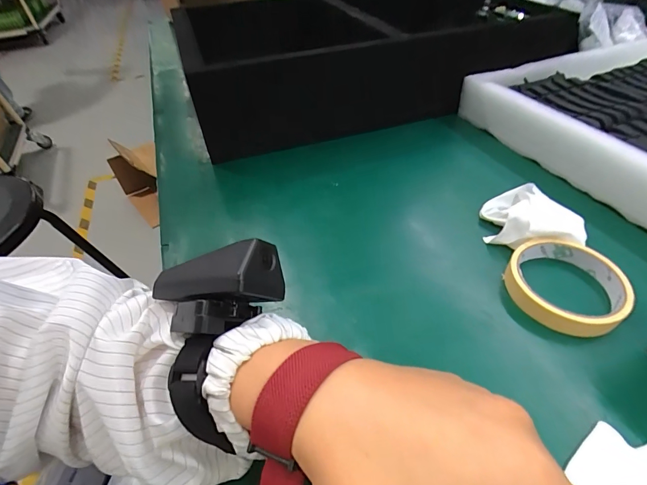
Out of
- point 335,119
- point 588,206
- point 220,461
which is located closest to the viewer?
point 220,461

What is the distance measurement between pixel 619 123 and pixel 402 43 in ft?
0.90

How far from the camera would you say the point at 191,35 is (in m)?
0.49

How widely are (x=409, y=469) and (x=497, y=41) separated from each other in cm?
58.7

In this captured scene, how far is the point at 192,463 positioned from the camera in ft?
0.57

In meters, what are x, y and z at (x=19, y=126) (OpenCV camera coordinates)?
(-1.485, -0.565, 1.727)

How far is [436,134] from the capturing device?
508mm

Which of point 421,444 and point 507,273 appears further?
point 507,273

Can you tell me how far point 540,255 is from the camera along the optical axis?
12.93 inches

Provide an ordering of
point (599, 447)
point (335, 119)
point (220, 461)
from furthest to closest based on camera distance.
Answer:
1. point (335, 119)
2. point (599, 447)
3. point (220, 461)

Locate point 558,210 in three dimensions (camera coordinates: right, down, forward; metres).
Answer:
(0.227, -0.031, 0.341)

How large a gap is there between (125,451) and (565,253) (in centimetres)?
36.2

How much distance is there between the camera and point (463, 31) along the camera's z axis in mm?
486

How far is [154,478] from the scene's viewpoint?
166mm

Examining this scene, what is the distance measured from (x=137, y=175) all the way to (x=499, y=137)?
1.44 meters

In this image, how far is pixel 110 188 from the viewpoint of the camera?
1.65m

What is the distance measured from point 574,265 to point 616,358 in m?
0.09

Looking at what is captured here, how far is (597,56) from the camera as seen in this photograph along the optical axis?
54.9cm

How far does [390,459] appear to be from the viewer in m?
0.12

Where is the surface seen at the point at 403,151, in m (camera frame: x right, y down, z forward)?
(0.109, -0.125, 0.483)

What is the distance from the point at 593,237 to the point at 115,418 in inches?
16.93

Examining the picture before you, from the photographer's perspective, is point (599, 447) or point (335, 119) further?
point (335, 119)

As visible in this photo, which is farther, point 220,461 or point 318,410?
point 220,461
